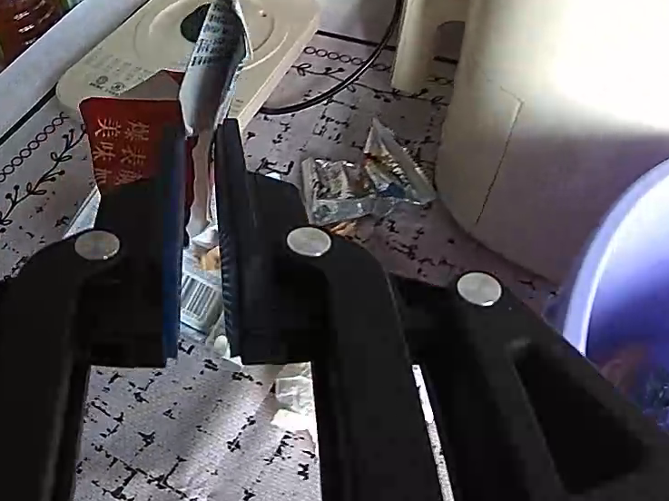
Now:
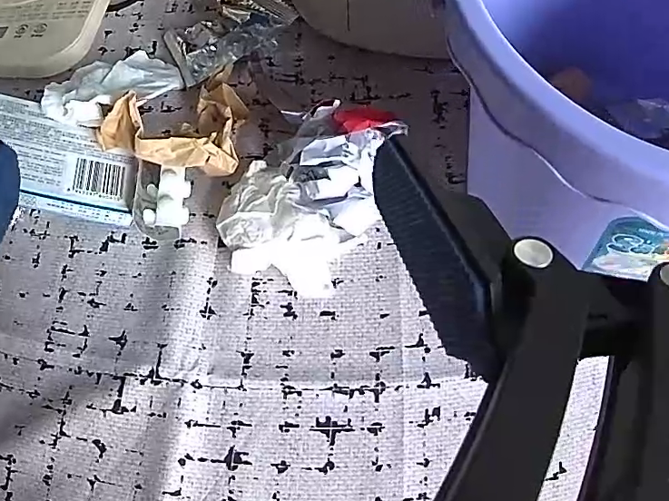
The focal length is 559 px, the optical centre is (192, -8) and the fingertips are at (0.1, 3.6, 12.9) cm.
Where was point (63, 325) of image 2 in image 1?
[103, 405]
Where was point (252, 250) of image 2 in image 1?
[297, 414]
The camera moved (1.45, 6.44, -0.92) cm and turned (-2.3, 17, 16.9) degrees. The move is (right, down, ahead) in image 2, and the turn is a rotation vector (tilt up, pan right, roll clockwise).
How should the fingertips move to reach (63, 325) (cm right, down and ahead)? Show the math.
Same point in image 1: (103, 405)
Lens distortion: too large to triangulate
Depth by eye ≈ 25.9 cm
Right of the camera ≈ -7.0 cm
Down from the camera ≈ 18.1 cm
Offset = (right, down, depth) − fingertips = (-7.0, 18.1, 25.9) − (0.1, 3.6, 12.9) = (-7.1, 14.5, 13.0) cm
Between the fingers? no
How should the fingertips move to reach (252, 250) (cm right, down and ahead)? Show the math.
Same point in image 1: (297, 414)
Lens distortion: too large to triangulate
Depth by eye ≈ 25.4 cm
Right of the camera ≈ 3.0 cm
Down from the camera ≈ 12.7 cm
Offset = (right, down, depth) − fingertips = (3.0, 12.7, 25.4) − (0.1, 3.6, 12.9) = (2.9, 9.1, 12.5) cm
Between the fingers? no
